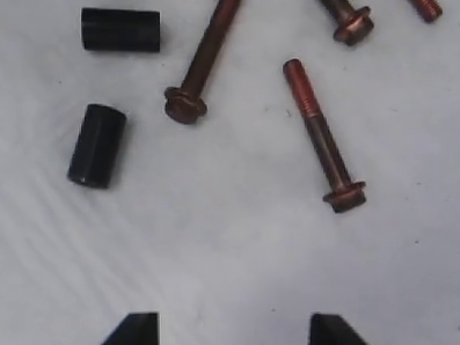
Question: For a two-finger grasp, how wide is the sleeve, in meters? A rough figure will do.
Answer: ~0.02 meters

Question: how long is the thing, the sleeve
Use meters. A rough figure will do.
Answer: ~0.03 meters

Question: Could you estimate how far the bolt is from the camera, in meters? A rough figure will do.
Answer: ~0.26 meters

